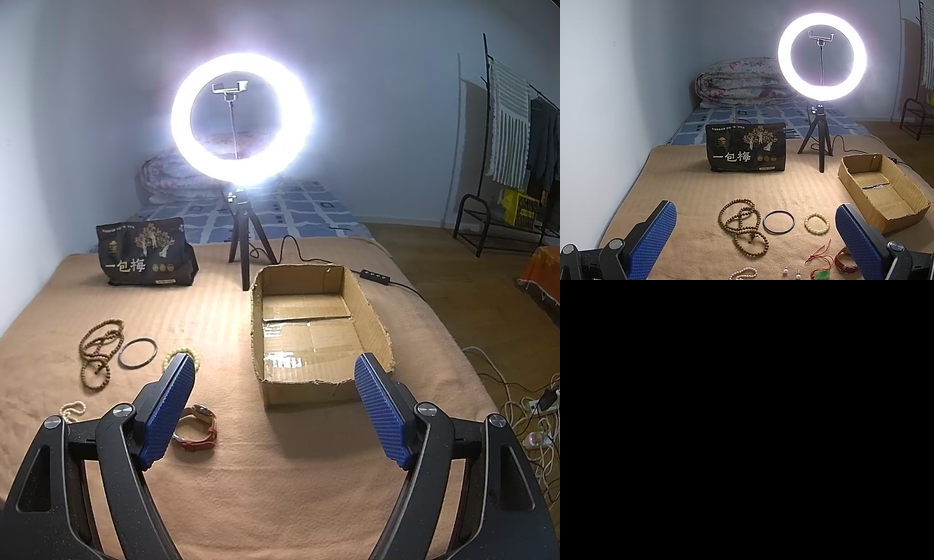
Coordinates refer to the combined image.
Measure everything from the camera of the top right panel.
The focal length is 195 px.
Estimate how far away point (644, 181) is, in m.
0.533
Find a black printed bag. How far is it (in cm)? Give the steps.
Location: (746, 147)
Opposite edges: (706, 148), (785, 147)
Size in the image = sqrt((785 - 706)**2 + (148 - 147)**2) = 79 px
Real size ~ 23.4 cm
Depth = focal length * real size / size in the image = 195 * 23.4 / 79 = 57.8 cm
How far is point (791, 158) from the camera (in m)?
0.657
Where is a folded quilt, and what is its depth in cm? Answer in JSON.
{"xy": [740, 82], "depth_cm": 123.9}
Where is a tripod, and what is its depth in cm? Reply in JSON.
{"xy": [821, 126], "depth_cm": 57.1}
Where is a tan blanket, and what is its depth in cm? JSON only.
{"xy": [690, 196], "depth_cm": 48.8}
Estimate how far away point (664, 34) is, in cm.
73.8
